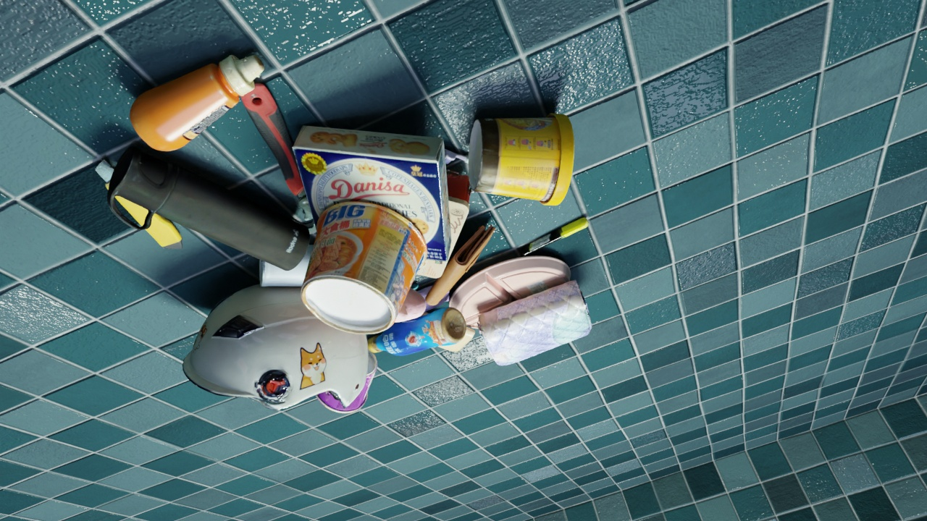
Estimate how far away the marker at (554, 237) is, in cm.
110.0
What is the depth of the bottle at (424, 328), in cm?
118.4
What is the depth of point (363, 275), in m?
0.79
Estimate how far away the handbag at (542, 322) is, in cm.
119.8
